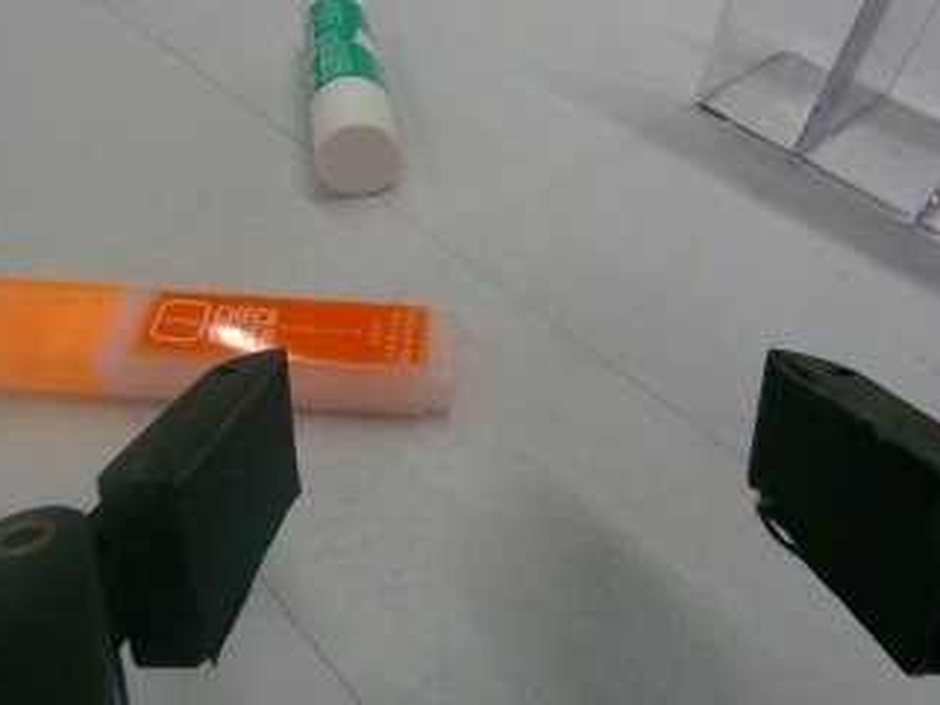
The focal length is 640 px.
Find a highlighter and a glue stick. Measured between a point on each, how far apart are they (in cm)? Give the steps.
Highlighter: at (45, 336), depth ~ 14.3 cm
Glue stick: at (356, 151), depth ~ 18.6 cm
Difference across the image ~ 8.4 cm
Depth difference = 18.6 - 14.3 = 4.3 cm
Total distance = sqrt(difference across the image**2 + depth difference**2) = sqrt(8.4**2 + 4.3**2) = 9.4 cm
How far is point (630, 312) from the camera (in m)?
0.171
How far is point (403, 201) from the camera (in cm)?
19.8
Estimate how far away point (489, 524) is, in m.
0.136
